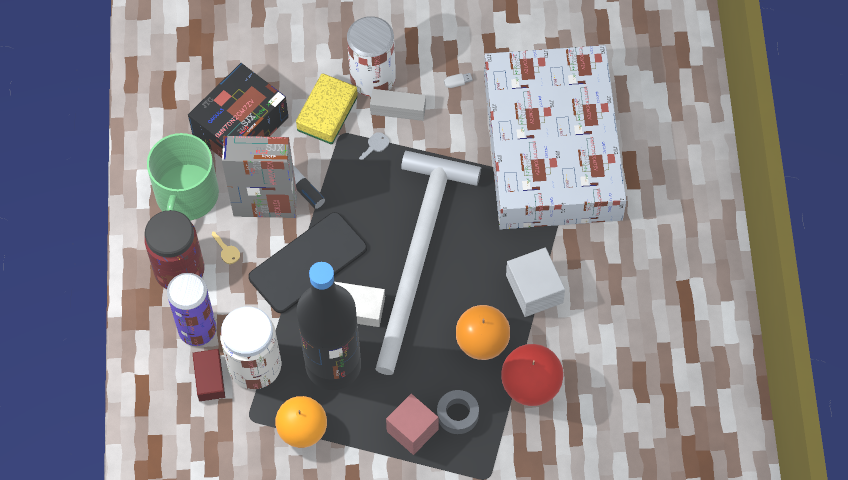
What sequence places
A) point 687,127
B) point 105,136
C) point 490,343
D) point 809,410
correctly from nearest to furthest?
point 809,410, point 490,343, point 687,127, point 105,136

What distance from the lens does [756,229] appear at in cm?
283.3

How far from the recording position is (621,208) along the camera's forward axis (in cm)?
287.4

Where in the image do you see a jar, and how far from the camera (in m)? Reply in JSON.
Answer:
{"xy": [172, 246], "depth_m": 2.762}

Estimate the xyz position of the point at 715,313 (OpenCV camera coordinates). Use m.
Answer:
(0.401, 0.101, 2.849)

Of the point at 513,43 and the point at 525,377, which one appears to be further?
the point at 513,43

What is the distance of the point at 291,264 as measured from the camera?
113.27 inches

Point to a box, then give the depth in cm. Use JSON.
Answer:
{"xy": [238, 109], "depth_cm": 292.1}

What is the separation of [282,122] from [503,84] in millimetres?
323

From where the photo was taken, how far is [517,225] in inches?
114.10

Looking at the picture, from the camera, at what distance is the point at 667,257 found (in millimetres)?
2886

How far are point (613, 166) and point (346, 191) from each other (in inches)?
14.92

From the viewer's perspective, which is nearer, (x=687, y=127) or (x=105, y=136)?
(x=687, y=127)

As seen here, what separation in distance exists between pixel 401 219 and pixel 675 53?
0.481 meters

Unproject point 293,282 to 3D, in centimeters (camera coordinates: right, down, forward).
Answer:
(-18.1, 5.9, 286.5)

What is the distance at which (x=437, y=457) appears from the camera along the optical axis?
2.763 metres

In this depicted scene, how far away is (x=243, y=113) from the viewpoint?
291.8 centimetres

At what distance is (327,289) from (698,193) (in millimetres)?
637

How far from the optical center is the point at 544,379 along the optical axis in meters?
2.733
